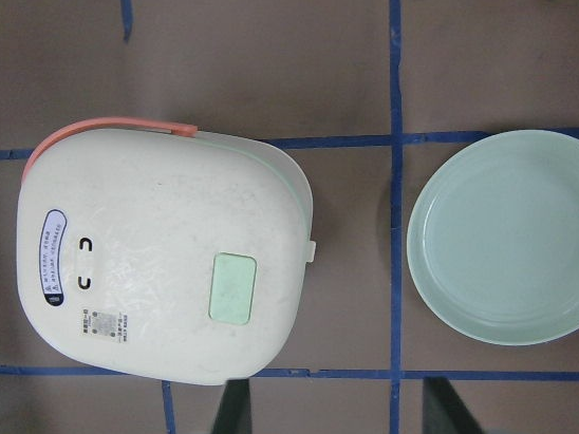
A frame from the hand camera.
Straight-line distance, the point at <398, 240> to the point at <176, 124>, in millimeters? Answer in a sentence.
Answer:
The point at <398, 240> and the point at <176, 124> are 243 mm apart.
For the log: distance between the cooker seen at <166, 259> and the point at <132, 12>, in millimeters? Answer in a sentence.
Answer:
The distance separating the cooker seen at <166, 259> and the point at <132, 12> is roughly 273 mm.
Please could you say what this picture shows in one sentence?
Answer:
The picture shows a top-down view of a white, rounded appliance that looks like a rice cooker beside an empty pale green plate, with dark gripper fingers at the bottom edge.
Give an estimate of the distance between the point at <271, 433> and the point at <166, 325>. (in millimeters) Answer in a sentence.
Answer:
Measured in 3D, the distance from the point at <271, 433> to the point at <166, 325> is 283 mm.
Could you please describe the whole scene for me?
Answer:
A white appliance with rounded corners, a reddish-orange handle and a pale green button lies to the left, seen from above. To the right is a round, pale green plate that is empty and partly cut off by the edge of the picture. Both are on a brown surface marked with lines of blue tape, and dark gripper fingers show at the bottom.
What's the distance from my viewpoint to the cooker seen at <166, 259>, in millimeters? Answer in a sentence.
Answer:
In camera coordinates, the cooker seen at <166, 259> has a depth of 300 mm.
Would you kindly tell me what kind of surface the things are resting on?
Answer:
A brown surface with blue tape lines.
